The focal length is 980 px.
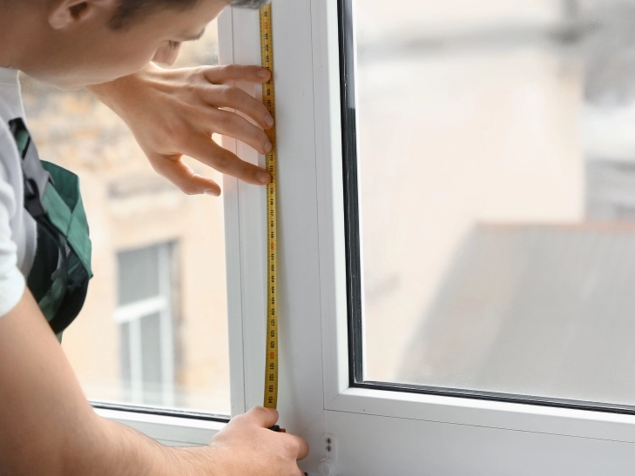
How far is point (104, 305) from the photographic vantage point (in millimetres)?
1422

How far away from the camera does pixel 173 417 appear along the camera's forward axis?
4.33 ft

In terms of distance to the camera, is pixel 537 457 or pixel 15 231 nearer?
pixel 15 231

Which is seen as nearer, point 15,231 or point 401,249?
point 15,231

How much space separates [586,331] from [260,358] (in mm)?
388

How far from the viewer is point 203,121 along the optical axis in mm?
1104

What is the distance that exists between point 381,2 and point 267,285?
36 centimetres

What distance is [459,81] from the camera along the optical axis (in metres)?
1.10

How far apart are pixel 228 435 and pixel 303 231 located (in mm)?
245

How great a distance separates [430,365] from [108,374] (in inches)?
19.2

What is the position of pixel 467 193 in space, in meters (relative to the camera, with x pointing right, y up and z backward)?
(0.17, 0.05, -1.12)

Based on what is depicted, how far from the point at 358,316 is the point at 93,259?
461mm

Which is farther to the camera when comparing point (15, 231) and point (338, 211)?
point (338, 211)

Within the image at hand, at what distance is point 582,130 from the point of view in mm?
1053

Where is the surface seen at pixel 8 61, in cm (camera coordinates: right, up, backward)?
(-27, 15, -85)

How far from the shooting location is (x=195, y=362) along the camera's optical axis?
1.34 m

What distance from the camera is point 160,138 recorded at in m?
1.14

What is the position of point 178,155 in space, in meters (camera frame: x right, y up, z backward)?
(-0.17, 0.10, -1.17)

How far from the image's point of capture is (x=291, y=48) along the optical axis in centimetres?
112

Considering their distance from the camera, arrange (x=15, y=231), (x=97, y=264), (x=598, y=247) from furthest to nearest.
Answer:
(x=97, y=264) → (x=598, y=247) → (x=15, y=231)

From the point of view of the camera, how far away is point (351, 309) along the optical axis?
117 centimetres

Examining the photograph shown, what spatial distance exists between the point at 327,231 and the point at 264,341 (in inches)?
6.7

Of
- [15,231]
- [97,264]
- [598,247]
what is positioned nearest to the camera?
[15,231]
